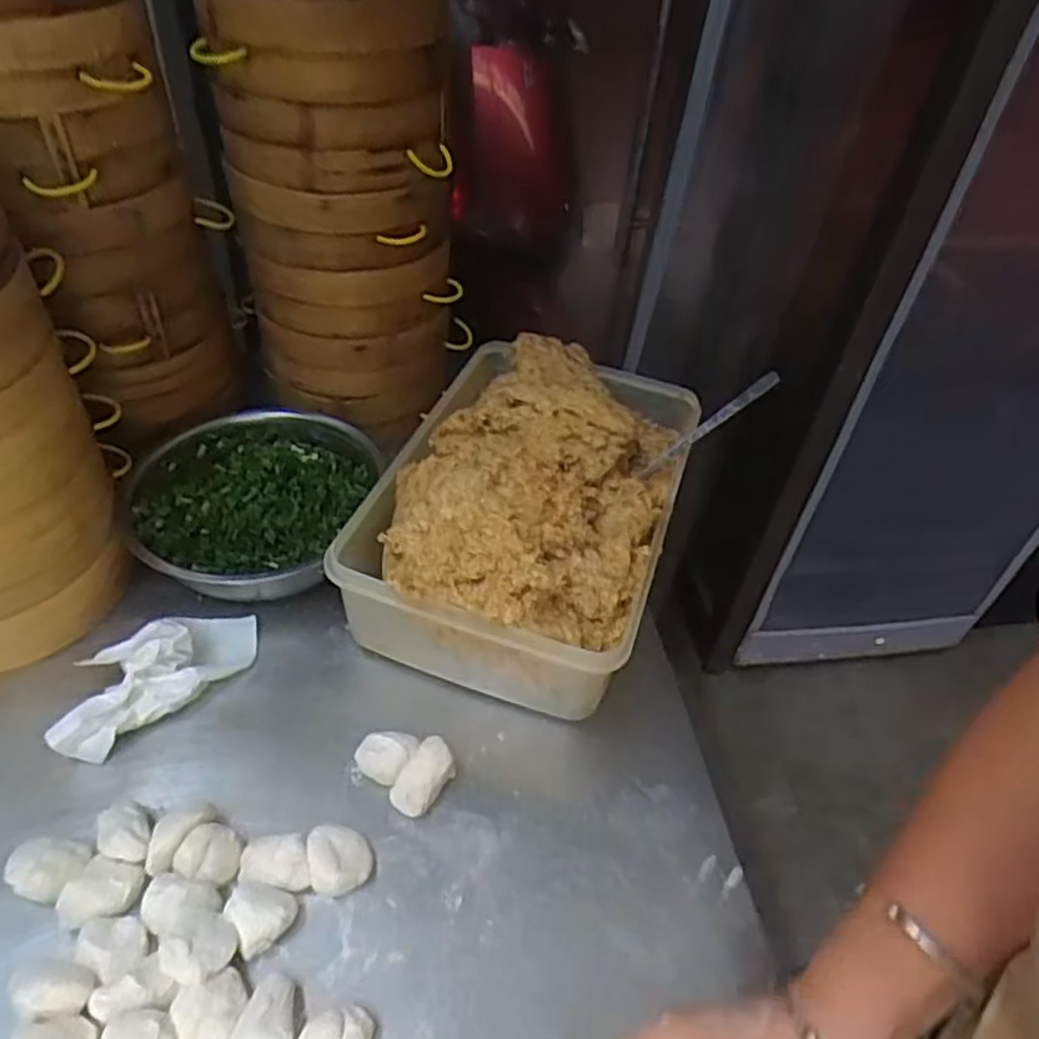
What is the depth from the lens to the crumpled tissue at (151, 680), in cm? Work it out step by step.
Opposite edges: (50, 748), (254, 615)
Physical size across the line of sight ≈ 16.6 cm
Apparent size = √((254 - 50)² + (748 - 615)²) = 244 px
Focal length ≈ 760 px
Distance from the camera = focal length · physical size / apparent size = 760 · 16.6 / 244 = 51.7 cm
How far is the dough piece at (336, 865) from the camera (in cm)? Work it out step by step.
Opposite edges: (334, 824), (334, 898)
Physical size across the line of sight ≈ 4.4 cm
Apparent size = 898 - 824 = 74 px
Distance from the camera = focal length · physical size / apparent size = 760 · 4.4 / 74 = 45.2 cm
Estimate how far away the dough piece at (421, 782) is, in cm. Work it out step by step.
Opposite edges: (447, 744), (398, 812)
Physical size across the line of sight ≈ 5.4 cm
Apparent size = √((447 - 398)² + (812 - 744)²) = 84 px
Distance from the camera = focal length · physical size / apparent size = 760 · 5.4 / 84 = 48.9 cm
